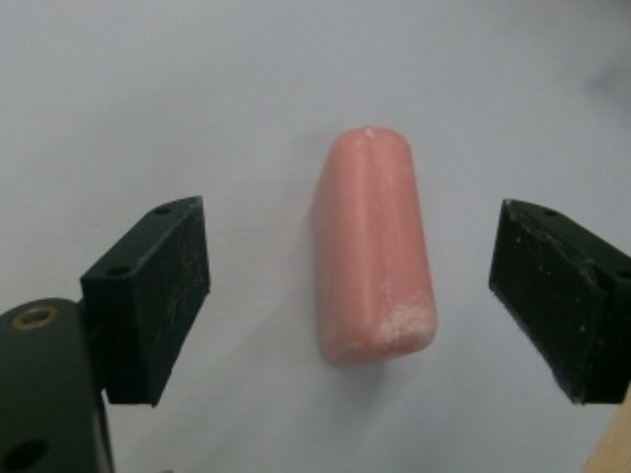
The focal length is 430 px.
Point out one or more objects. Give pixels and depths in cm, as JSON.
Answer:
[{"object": "pink block", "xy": [373, 259], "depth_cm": 12.7}]

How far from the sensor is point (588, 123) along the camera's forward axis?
0.233m

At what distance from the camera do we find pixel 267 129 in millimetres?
200

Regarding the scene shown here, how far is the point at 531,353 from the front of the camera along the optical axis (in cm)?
17.9

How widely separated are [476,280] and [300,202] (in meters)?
0.085

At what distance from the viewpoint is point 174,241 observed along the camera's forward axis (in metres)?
0.090

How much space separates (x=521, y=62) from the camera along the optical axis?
24.2 cm

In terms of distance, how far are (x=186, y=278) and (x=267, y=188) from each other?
0.323 feet

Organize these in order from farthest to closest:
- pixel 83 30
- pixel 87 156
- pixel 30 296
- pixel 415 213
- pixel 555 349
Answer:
1. pixel 83 30
2. pixel 87 156
3. pixel 30 296
4. pixel 415 213
5. pixel 555 349

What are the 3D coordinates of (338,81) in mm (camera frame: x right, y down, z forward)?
(12, -79, 216)

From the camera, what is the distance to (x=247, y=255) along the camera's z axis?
0.581ft

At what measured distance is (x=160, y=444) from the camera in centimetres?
14.8

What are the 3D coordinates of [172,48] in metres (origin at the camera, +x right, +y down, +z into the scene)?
(-0.070, -0.093, 0.210)

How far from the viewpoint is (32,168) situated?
0.177 m

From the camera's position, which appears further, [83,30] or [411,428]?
[83,30]

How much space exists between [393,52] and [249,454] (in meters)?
0.204

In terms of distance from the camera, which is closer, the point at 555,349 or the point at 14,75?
the point at 555,349

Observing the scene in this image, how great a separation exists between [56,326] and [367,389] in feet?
0.400
